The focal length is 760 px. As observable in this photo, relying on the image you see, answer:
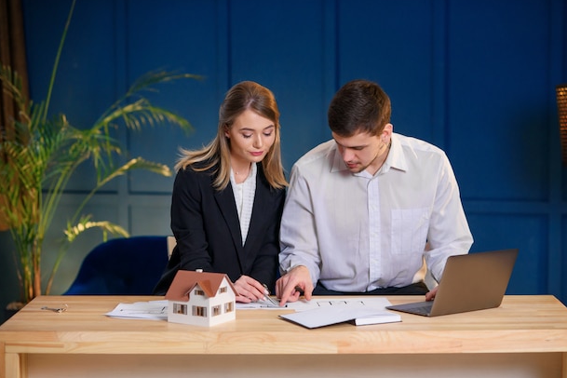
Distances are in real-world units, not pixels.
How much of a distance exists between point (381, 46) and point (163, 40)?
136cm

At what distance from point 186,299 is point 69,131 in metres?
2.37

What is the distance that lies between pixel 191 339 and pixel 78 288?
1.57 meters

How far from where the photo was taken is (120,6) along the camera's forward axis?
477 centimetres

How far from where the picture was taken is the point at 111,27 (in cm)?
481

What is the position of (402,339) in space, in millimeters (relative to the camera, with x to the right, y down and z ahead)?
(325, 410, 2063)

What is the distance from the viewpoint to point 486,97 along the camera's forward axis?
15.2 ft

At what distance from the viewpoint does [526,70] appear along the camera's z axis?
4.60 m

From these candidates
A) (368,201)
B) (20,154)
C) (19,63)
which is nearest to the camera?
(368,201)

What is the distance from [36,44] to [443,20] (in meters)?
2.58

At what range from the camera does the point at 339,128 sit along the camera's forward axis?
8.62 ft

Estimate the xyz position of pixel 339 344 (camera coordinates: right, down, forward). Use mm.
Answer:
(151, 419, 2050)

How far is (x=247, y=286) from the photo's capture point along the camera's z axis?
96.8 inches

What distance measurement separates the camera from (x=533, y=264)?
15.3 feet

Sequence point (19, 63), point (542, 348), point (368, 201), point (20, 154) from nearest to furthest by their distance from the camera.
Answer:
point (542, 348) < point (368, 201) < point (20, 154) < point (19, 63)

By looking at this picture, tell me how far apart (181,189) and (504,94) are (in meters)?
2.51

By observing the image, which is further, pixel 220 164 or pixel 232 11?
pixel 232 11

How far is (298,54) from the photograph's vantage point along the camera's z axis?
4.71m

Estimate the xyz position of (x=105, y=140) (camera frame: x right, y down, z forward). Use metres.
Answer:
(-1.13, -0.31, 4.81)

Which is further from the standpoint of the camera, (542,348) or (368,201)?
(368,201)

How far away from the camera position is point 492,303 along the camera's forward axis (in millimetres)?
2342

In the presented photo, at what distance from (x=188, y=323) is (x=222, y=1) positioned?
2.99 meters

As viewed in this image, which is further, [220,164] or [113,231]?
[113,231]
